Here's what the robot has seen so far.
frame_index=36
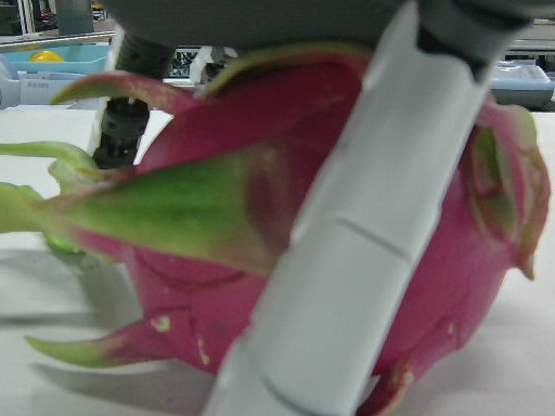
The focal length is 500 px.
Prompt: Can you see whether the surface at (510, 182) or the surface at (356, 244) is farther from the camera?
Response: The surface at (510, 182) lies farther out.

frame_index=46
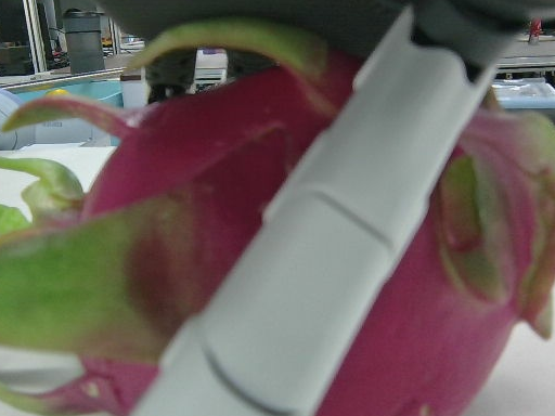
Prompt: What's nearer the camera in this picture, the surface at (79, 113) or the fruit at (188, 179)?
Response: The fruit at (188, 179) is nearer.

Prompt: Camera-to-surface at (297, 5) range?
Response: I'd say 0.085 m.

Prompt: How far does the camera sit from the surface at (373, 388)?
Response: Estimated at 0.121 m.

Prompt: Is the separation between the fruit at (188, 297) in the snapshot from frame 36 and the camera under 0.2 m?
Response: Yes.

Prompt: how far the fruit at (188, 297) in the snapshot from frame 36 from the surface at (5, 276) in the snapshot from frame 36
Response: It's about 0.138 m.

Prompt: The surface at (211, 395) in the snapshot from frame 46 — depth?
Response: Looks like 0.065 m.

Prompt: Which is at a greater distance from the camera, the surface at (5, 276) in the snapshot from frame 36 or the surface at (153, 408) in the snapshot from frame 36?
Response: I think the surface at (5, 276) in the snapshot from frame 36.

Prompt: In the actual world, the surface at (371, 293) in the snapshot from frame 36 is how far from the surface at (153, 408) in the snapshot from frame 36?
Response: ~0.112 m

